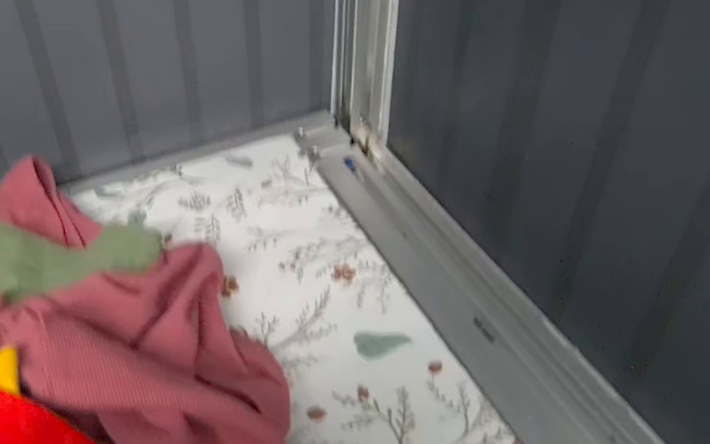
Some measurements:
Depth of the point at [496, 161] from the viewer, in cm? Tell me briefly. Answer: The point at [496, 161] sits 43.5 centimetres from the camera.
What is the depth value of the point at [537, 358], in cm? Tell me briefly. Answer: The point at [537, 358] lies at roughly 38.5 centimetres from the camera.
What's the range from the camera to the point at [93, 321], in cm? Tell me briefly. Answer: The estimated depth of the point at [93, 321] from the camera is 27.9 centimetres.
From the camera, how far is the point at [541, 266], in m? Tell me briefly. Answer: The point at [541, 266] appears at a camera distance of 0.423 metres.
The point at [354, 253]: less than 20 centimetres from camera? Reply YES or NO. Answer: NO
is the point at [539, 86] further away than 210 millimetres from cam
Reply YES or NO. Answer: YES
